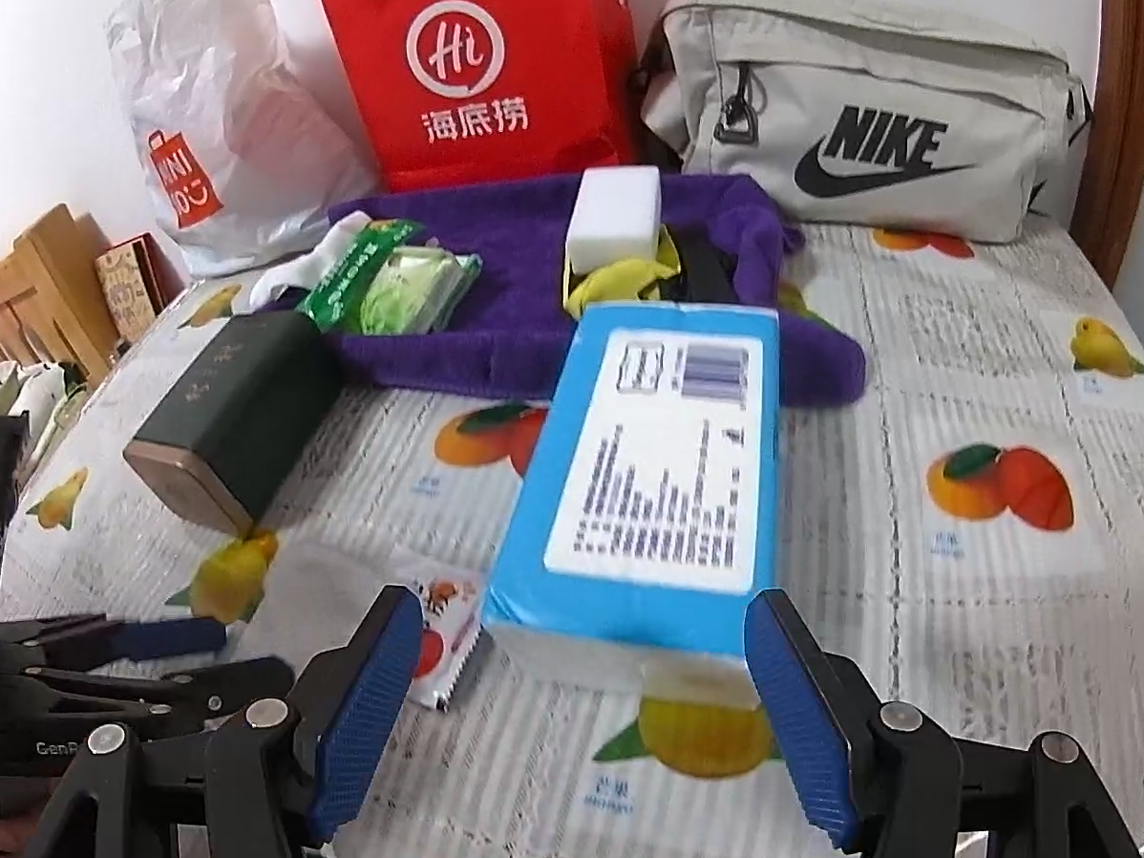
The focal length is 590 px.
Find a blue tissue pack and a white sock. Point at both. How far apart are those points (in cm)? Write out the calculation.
Blue tissue pack: at (654, 454), depth ≈ 20.1 cm
White sock: at (285, 272), depth ≈ 36.7 cm
Offset in the image plane ≈ 26.8 cm
Depth offset = 36.7 - 20.1 = 16.6 cm
Distance = √(offset in the image plane² + depth offset²) = √(26.8² + 16.6²) = 31.5 cm
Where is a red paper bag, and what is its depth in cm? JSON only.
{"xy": [476, 53], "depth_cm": 37.6}
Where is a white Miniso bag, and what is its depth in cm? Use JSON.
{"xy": [220, 119], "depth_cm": 36.6}
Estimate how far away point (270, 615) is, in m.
0.245
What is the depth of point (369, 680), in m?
0.081
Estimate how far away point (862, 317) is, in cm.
32.4
